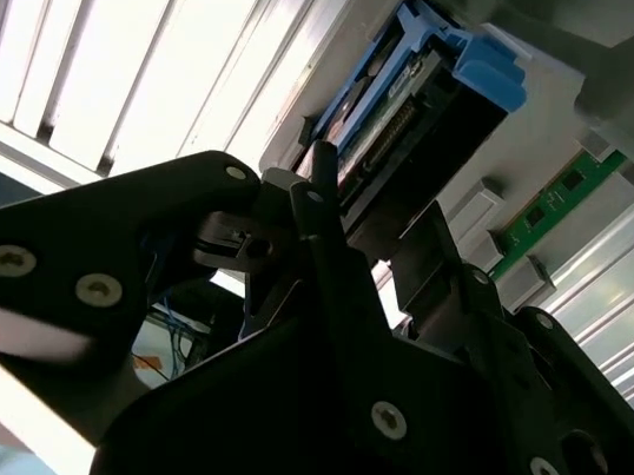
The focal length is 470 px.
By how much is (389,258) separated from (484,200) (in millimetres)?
158

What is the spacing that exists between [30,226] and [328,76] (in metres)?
0.208

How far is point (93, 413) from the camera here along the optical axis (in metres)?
0.065

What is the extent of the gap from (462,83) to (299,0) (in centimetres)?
16.6

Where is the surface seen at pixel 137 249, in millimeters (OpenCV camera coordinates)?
(-30, 2, 79)

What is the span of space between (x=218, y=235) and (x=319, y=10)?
0.595ft

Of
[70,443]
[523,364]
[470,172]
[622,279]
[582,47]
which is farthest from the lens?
[622,279]

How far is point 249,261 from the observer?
114mm

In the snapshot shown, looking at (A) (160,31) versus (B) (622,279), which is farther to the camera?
(B) (622,279)

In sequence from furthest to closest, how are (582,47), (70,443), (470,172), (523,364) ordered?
(470,172) → (582,47) → (523,364) → (70,443)

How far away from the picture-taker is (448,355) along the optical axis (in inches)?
3.51

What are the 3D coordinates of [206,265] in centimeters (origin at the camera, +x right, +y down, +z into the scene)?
(-2.7, 0.7, 11.4)

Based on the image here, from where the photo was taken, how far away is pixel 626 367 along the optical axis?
1.187 feet

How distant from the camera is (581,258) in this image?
0.311m

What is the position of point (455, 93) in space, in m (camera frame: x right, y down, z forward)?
(0.033, -0.034, 0.108)

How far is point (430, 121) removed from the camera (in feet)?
0.374

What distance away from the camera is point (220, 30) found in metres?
0.252

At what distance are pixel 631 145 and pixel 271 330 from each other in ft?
0.360

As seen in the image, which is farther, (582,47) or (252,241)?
(582,47)

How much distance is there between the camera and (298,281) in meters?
0.094

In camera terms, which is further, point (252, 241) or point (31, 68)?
point (31, 68)

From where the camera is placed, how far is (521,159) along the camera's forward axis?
0.880 ft

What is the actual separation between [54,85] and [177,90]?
7.4cm
